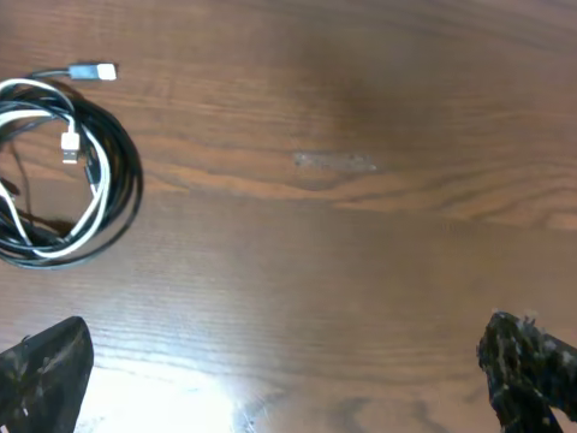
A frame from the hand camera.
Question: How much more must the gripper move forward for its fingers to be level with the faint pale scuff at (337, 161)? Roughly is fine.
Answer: Around 31 cm

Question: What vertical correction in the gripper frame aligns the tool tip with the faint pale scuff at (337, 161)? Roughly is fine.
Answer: 4 cm down

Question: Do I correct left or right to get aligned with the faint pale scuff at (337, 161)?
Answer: Right

